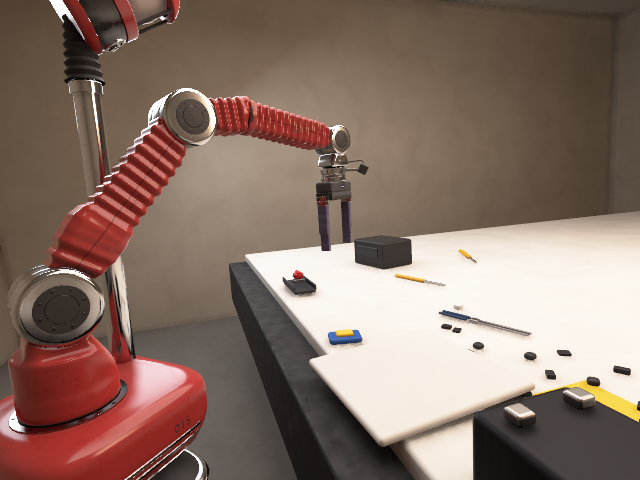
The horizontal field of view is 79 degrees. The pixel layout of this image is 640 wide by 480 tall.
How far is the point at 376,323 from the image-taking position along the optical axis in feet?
4.088

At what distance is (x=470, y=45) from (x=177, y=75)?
303.8 centimetres

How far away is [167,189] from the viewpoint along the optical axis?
3437 mm

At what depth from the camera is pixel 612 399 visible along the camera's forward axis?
2.470ft

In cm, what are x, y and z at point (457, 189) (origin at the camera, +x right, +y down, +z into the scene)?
(153.0, -56.2, 434.9)

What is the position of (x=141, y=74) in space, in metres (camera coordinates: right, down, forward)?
(-1.496, -1.387, 3.276)

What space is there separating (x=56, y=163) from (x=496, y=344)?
11.403ft

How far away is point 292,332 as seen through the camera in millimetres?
1323

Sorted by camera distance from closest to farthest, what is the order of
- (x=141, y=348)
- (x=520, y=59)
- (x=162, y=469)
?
(x=162, y=469), (x=141, y=348), (x=520, y=59)

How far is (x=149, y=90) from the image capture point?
3.308 meters

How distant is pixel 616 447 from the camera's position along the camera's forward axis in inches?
17.48

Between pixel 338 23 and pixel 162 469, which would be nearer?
pixel 162 469

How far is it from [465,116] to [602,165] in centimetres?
215.4

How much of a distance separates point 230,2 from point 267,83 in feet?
2.390

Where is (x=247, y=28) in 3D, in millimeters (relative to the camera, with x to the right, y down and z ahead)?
(-648, -1889, 3491)

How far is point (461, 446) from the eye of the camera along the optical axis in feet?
2.140

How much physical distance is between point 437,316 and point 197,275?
109.12 inches

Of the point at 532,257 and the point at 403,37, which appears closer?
the point at 532,257

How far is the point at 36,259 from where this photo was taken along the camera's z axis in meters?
3.194

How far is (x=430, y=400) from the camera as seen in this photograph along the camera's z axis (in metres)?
0.755

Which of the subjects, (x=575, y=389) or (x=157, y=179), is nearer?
(x=575, y=389)

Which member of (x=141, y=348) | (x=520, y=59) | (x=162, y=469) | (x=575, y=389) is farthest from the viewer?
(x=520, y=59)

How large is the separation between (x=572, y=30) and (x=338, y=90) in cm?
306.0
